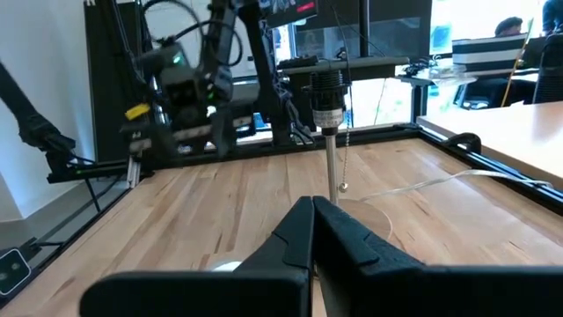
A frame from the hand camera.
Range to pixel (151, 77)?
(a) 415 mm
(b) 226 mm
a

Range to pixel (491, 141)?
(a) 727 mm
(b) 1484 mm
a

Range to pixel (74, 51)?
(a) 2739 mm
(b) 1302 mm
a

